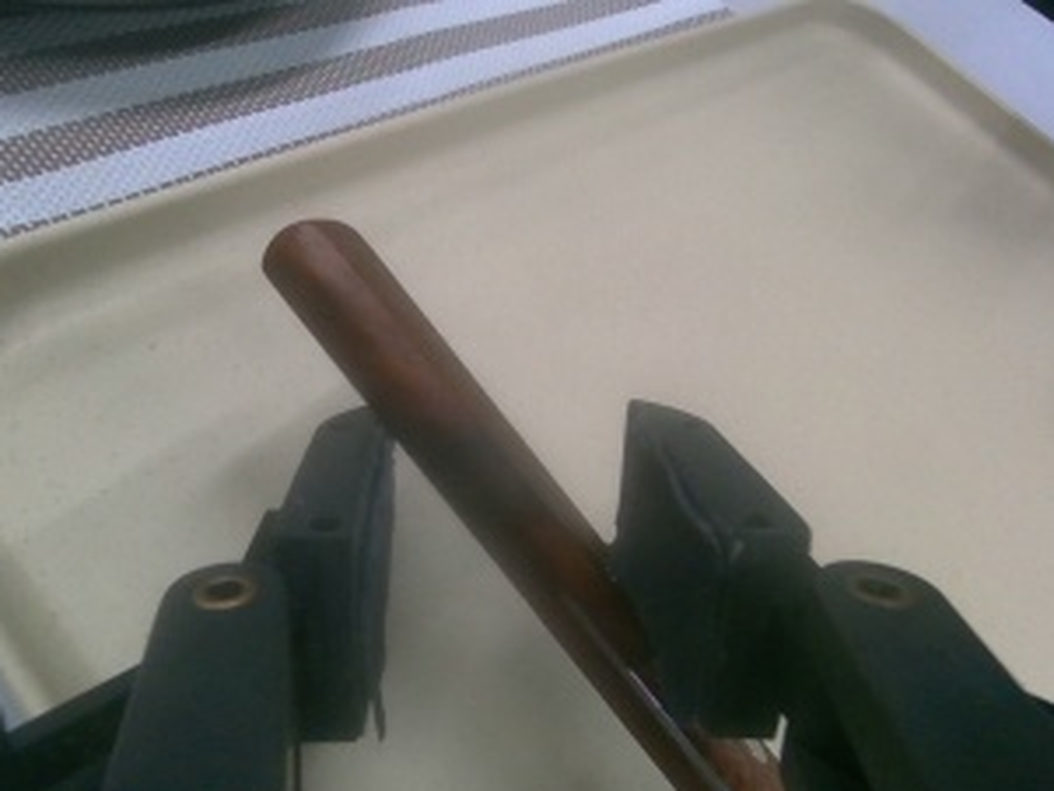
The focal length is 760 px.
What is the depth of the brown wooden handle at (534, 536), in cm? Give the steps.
Real size ≈ 1.1 cm
Edge pixels: (502, 562), (573, 506)
Size in the image = sqrt((573 - 502)^2 + (562 - 506)^2) = 90 px
Depth = focal length * real size / size in the image = 760 * 1.1 / 90 = 9.3 cm
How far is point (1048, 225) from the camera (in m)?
0.277
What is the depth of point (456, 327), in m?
0.157
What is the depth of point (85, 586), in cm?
10.7
